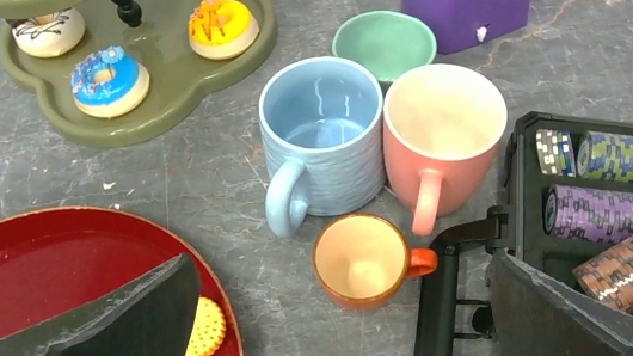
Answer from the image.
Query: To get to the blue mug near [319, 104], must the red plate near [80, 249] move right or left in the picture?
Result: right
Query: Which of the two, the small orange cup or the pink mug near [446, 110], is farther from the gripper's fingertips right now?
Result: the pink mug
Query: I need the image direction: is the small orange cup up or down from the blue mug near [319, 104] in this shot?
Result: down
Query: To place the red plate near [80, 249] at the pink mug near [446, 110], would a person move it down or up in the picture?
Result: up
